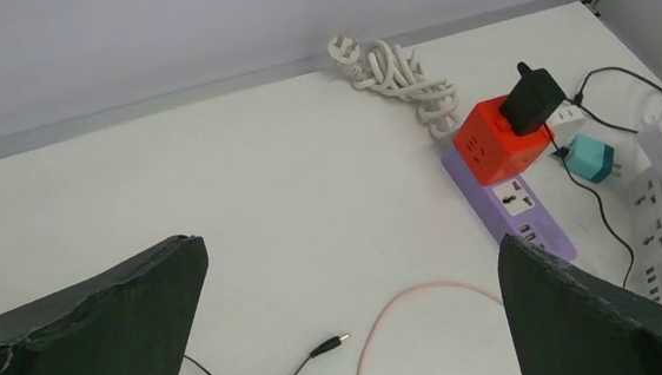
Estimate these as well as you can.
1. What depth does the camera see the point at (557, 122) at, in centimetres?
46.4cm
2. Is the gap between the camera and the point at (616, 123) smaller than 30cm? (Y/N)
N
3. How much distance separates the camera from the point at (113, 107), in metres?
0.486m
